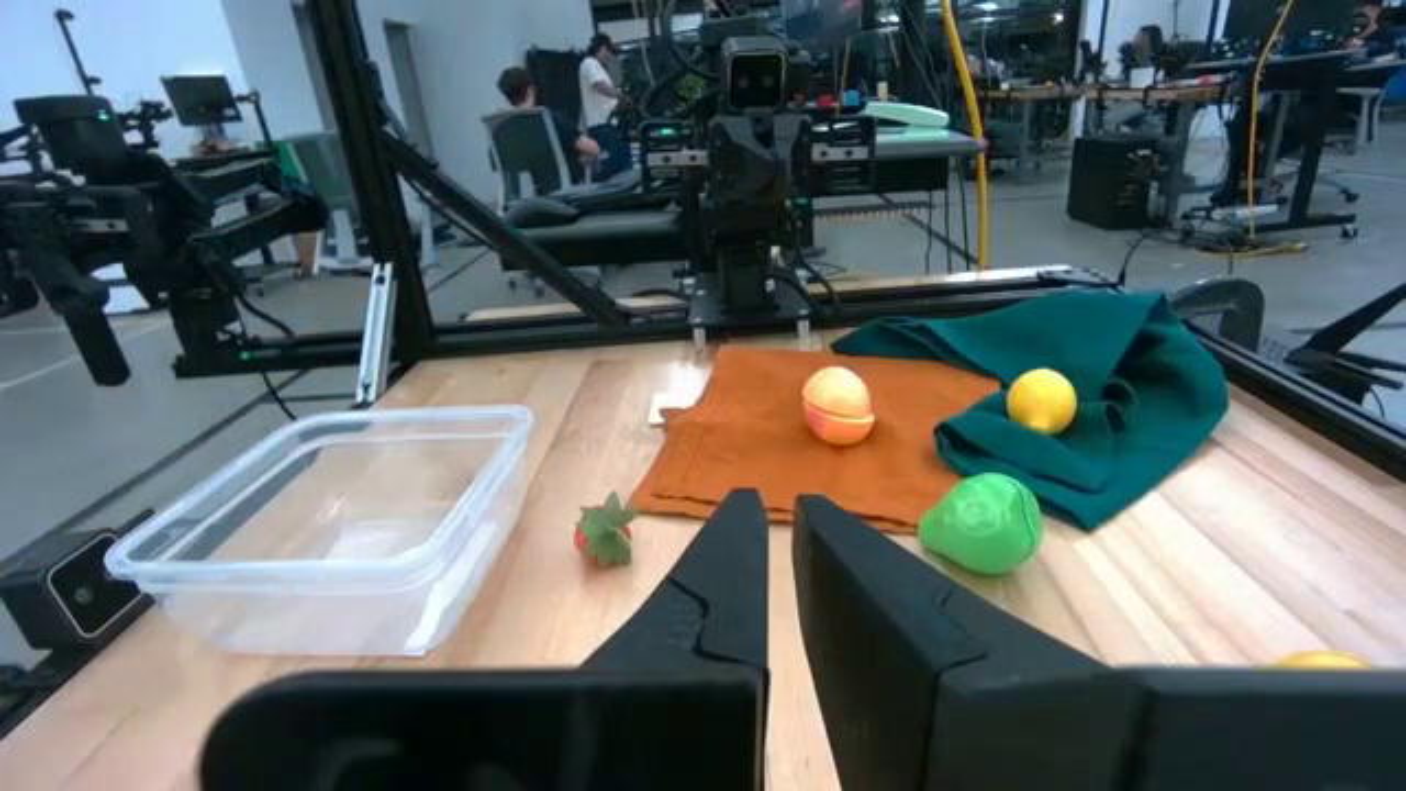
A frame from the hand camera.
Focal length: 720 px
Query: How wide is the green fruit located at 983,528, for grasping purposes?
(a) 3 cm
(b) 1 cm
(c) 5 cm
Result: c
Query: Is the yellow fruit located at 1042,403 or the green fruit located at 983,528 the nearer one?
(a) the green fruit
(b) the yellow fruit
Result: a
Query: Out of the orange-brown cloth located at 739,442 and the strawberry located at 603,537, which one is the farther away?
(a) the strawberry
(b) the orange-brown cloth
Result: b
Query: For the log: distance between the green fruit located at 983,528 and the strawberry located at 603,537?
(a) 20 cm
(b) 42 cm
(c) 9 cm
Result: a
